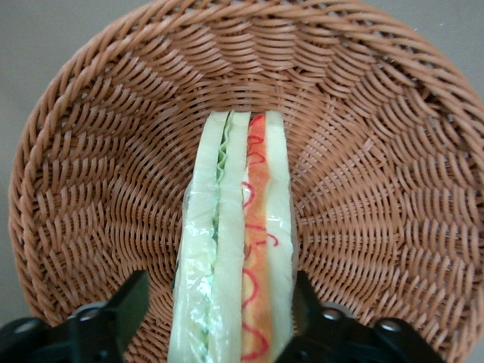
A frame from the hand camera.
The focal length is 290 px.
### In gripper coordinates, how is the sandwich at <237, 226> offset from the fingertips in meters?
0.009 right, then 0.038 up, then 0.024 back

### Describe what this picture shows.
A wrapped sandwich with a sausage-like filling and red sauce sits in a round brown wicker basket, with a black gripper at the bottom edge of the view.

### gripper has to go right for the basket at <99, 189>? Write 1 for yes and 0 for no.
0

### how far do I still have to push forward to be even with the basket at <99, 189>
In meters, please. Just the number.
0.056

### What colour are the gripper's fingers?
Black

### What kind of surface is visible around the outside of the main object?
A plain grey surface

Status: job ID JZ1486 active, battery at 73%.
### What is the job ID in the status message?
JZ1486

